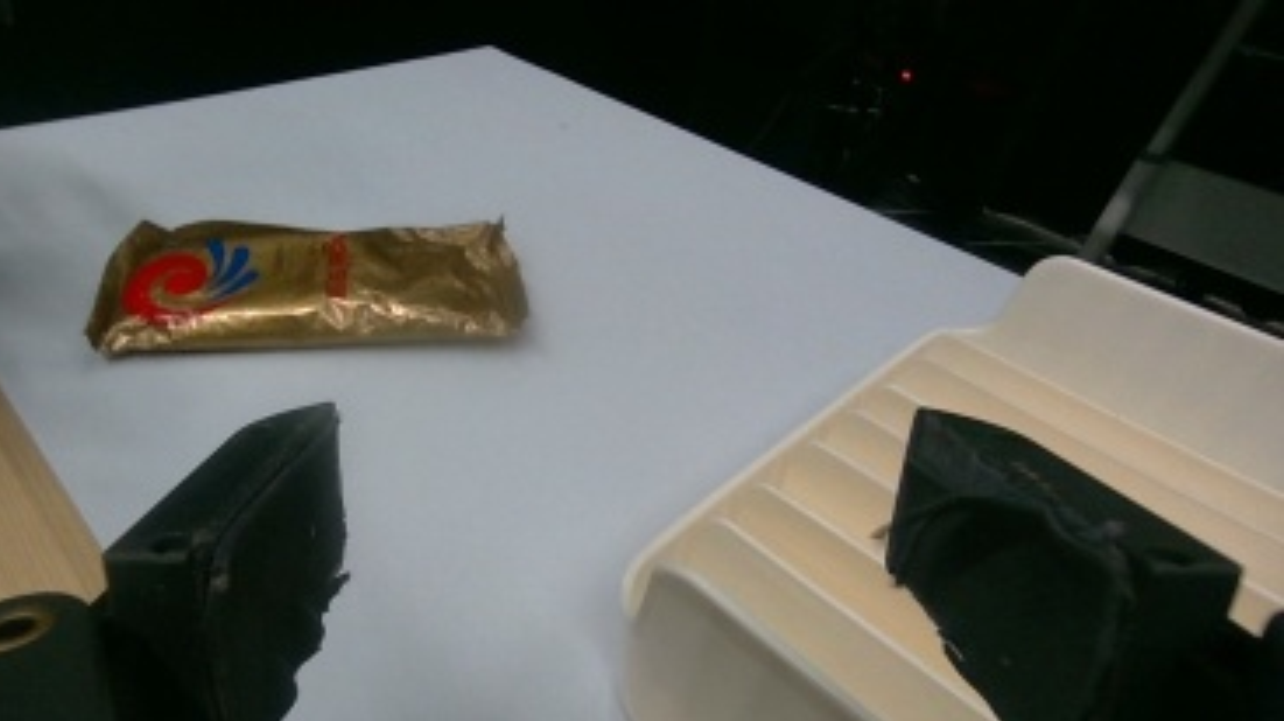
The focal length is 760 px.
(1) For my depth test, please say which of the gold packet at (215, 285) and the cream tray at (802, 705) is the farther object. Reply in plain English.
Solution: Given the gold packet at (215, 285) and the cream tray at (802, 705), the farther one from the lens is the gold packet.
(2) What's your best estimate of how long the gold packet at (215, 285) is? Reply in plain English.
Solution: The physical length of the gold packet at (215, 285) comes to roughly 19.5 cm.
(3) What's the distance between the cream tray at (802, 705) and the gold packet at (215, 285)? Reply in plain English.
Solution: The straight-line distance between the cream tray at (802, 705) and the gold packet at (215, 285) is 30.5 cm.
